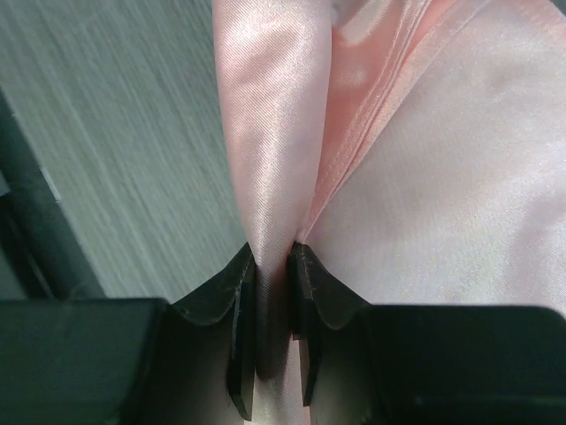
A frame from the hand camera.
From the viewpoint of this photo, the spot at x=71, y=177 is 0.165m away.
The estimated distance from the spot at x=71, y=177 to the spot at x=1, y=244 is 0.056m.
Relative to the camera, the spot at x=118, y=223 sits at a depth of 0.164m.
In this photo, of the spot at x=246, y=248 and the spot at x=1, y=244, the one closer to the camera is the spot at x=246, y=248.
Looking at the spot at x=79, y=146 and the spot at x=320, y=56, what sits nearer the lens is the spot at x=320, y=56.
